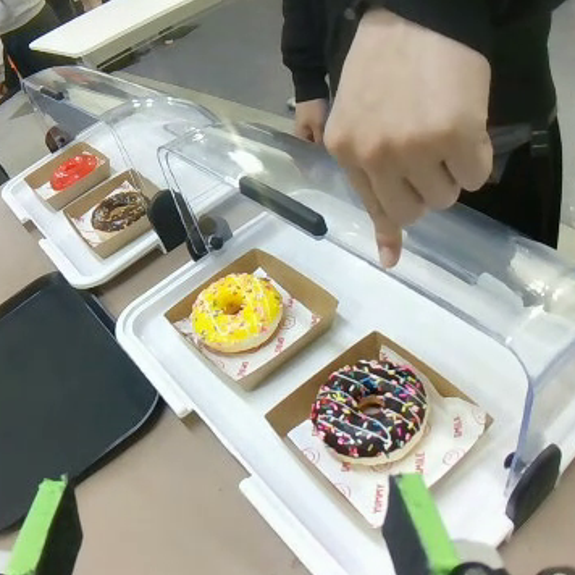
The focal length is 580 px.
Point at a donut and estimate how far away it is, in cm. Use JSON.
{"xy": [367, 414], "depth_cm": 43.8}
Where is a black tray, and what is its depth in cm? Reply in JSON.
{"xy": [34, 394], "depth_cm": 65.5}
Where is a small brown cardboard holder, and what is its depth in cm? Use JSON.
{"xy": [289, 280], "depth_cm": 59.9}
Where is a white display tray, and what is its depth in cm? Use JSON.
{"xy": [328, 535], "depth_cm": 41.8}
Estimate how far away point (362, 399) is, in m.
0.45
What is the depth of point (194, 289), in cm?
63.7
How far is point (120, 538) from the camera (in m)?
0.48
